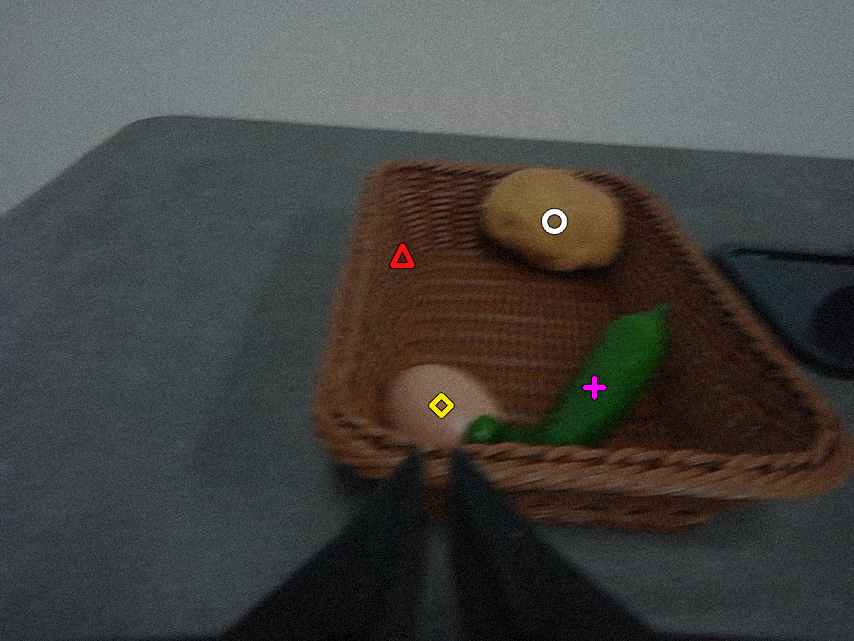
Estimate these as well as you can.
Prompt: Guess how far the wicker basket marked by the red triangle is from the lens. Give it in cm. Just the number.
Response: 39.1

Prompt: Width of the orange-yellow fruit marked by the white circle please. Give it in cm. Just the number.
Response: 6.3

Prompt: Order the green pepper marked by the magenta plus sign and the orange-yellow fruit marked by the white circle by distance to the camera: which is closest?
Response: green pepper

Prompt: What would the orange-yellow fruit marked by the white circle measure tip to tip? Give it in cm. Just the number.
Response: 9.3

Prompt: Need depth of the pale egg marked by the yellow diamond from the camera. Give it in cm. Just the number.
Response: 24.1

